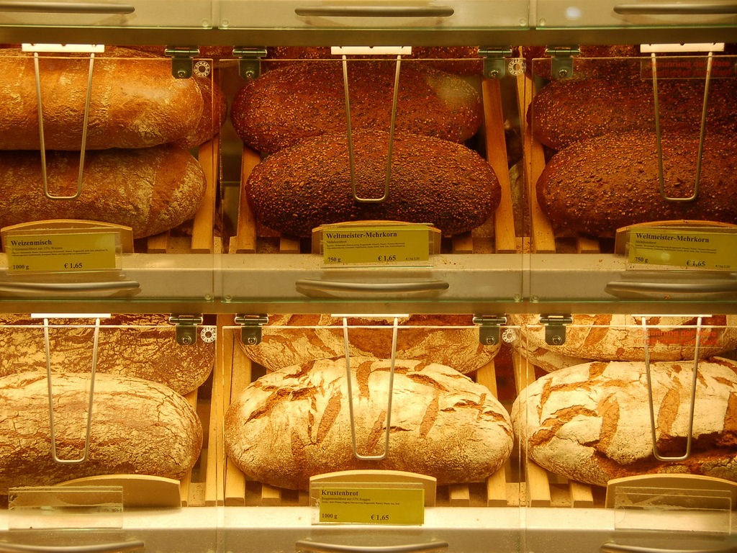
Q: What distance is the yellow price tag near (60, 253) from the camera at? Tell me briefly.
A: Looks like 97.8 cm.
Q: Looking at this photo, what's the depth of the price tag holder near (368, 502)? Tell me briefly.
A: About 101.1 cm.
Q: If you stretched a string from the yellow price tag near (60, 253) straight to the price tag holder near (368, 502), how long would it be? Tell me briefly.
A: Roughly 36.5 cm.
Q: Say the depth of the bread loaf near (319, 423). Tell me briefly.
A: Depth: 106.6 cm.
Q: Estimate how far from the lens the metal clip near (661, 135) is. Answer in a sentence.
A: The depth is 101.4 cm.
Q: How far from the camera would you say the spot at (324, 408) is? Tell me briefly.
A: Close to 107.1 cm.
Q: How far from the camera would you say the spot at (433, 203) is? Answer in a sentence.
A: Its depth is about 100.9 cm.
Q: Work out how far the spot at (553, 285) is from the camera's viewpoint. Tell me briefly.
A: Estimated at 99.2 cm.
